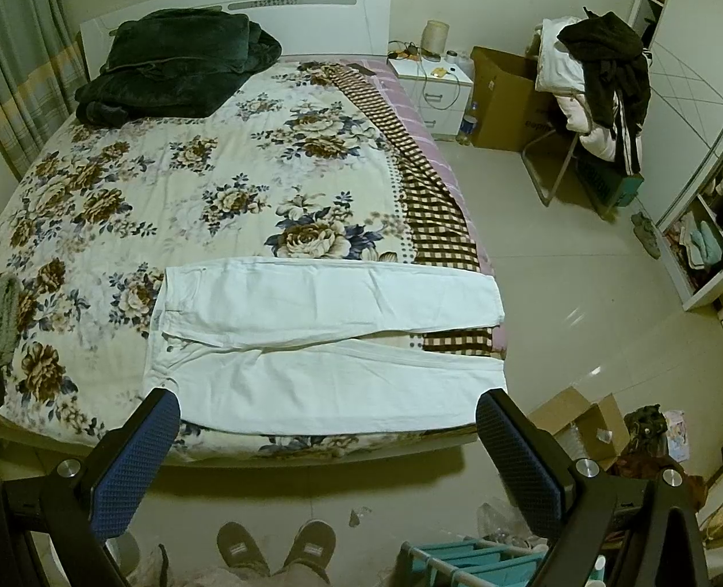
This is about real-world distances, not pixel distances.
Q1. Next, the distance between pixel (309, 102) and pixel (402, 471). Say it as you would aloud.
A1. one hundred forty-nine centimetres

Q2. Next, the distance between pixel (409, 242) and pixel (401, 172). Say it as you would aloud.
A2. thirty centimetres

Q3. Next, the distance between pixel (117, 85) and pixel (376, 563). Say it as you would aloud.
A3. two hundred twelve centimetres

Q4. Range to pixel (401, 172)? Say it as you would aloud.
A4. one hundred eleven centimetres

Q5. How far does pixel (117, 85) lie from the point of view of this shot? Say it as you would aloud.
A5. one hundred six centimetres

